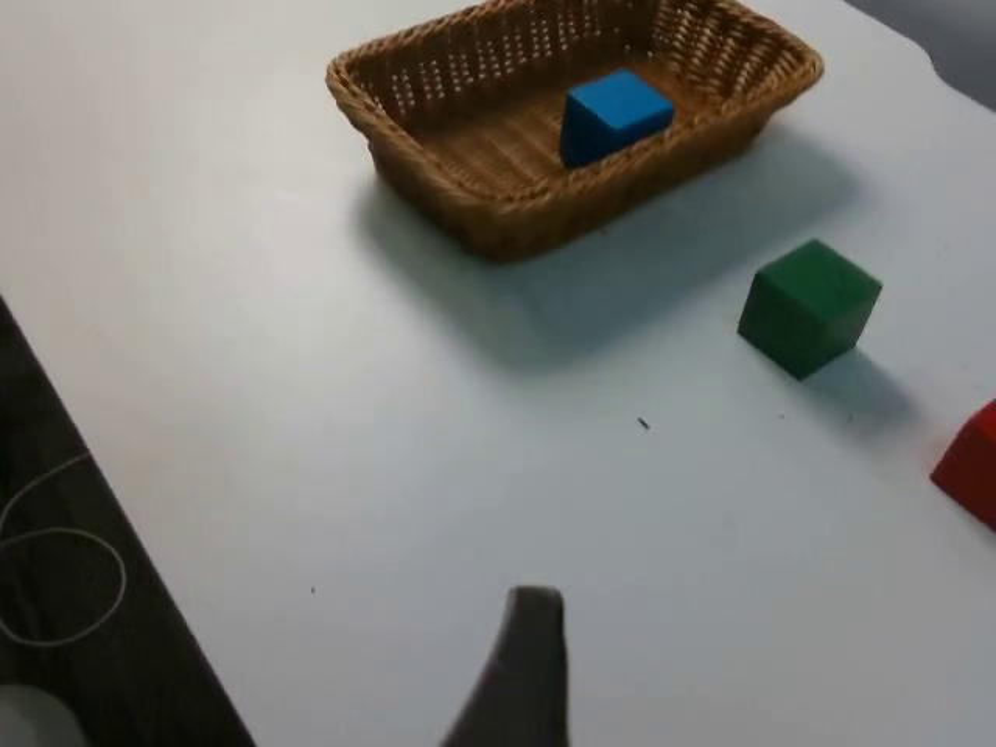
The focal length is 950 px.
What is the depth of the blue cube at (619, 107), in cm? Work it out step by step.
Physical span ~ 6.5 cm
Edge pixels: (563, 134), (657, 90)
Span in pixels = sqrt((657 - 563)**2 + (134 - 90)**2) = 104 px
Distance from the camera = focal length * physical span / span in pixels = 950 * 6.5 / 104 = 59.4 cm
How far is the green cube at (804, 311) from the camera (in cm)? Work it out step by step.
Physical span ~ 6.8 cm
Edge pixels: (771, 359), (842, 256)
Span in pixels = sqrt((842 - 771)**2 + (359 - 256)**2) = 125 px
Distance from the camera = focal length * physical span / span in pixels = 950 * 6.8 / 125 = 51.7 cm
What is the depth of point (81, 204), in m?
0.610
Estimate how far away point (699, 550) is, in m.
0.465
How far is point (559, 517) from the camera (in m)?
0.474
